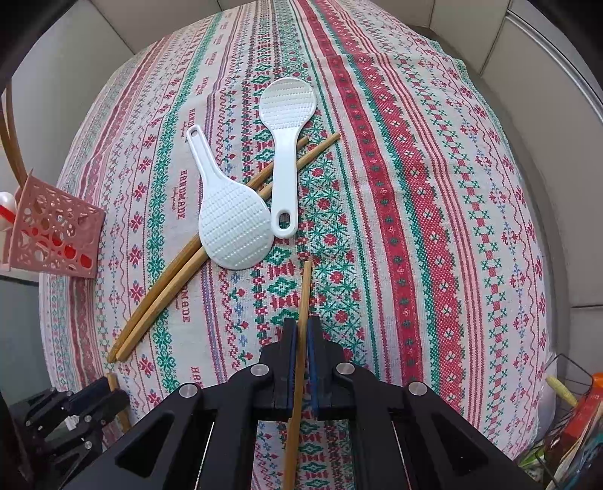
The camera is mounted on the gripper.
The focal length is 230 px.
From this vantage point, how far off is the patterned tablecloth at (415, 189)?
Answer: Approx. 13.2 centimeters
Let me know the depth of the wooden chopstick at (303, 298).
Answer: Approx. 12.2 centimeters
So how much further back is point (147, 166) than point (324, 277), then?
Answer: Approx. 3.6 centimeters
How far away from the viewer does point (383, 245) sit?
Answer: Approx. 12.9 centimeters
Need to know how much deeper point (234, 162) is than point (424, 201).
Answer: Approx. 2.1 centimeters
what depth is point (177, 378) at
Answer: Approx. 13.0 centimeters
